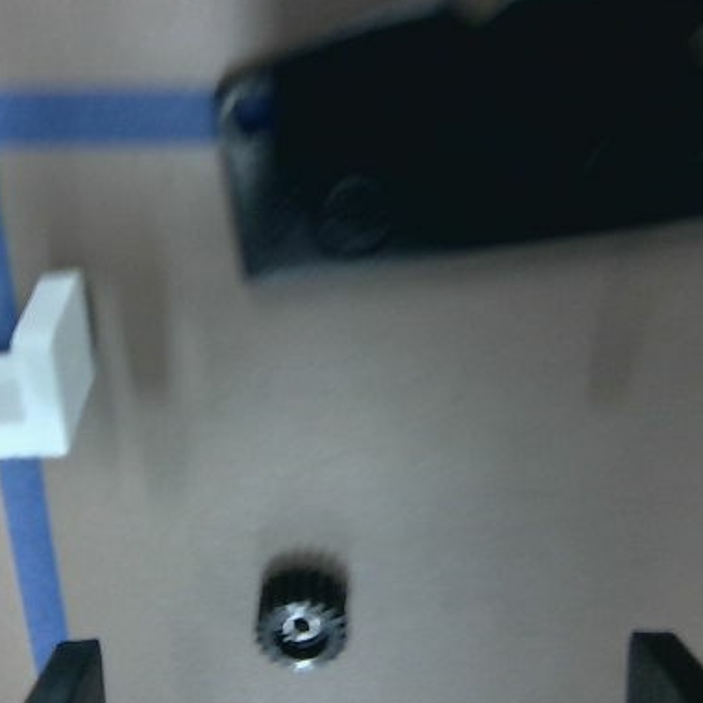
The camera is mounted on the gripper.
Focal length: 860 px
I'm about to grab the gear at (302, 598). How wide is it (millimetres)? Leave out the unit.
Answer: 21
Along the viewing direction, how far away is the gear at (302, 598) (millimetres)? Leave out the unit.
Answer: 197
